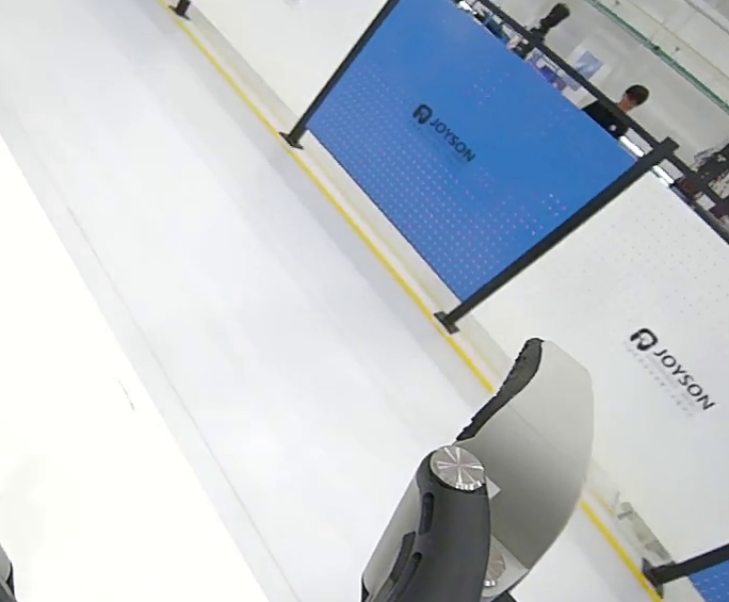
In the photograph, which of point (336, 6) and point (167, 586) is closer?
point (167, 586)

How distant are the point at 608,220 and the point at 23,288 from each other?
226.1 centimetres

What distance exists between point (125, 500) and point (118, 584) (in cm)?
4.9

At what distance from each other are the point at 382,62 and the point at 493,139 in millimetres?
643

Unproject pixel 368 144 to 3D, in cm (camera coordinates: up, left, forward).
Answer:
(76.0, 0.1, 259.4)

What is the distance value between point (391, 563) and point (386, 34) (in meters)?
2.710

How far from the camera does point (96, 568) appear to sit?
0.244m

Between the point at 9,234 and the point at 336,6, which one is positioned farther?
the point at 336,6

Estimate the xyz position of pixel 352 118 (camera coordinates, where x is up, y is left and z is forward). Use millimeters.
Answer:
(895, 77, 2602)

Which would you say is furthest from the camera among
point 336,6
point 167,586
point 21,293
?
point 336,6

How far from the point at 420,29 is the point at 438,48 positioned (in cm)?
12.8

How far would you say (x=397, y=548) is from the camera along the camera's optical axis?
0.087 metres

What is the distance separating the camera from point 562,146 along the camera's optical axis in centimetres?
228.0

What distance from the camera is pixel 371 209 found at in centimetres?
265.6

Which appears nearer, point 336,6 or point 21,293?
point 21,293

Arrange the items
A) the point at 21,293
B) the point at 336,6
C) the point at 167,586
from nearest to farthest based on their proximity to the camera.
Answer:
the point at 167,586 → the point at 21,293 → the point at 336,6

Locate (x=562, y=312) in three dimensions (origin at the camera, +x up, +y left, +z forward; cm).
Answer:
(-5.6, -79.3, 235.2)

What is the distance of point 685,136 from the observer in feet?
12.686

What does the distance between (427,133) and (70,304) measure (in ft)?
7.596

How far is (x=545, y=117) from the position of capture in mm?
2291

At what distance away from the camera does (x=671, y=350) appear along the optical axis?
222.1 centimetres

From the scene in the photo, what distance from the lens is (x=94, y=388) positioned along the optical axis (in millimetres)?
313

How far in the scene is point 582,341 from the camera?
7.690 ft
